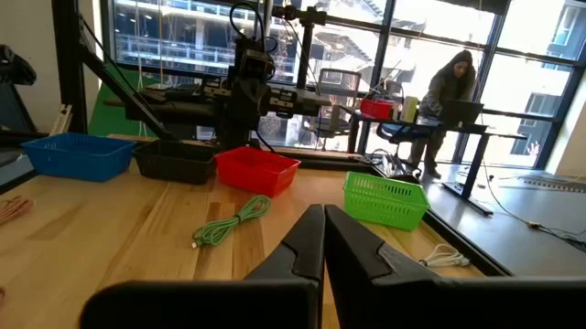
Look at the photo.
Operator: Ignoring left-right and up-down, how far ahead of the fingers along the gripper's pointing direction is the green basket at (385, 201)?
Robot: Roughly 14.6 inches.
Operator: what's the side-to-side gap from the fingers to the green basket at (385, 201)
Robot: 5.6 inches right.
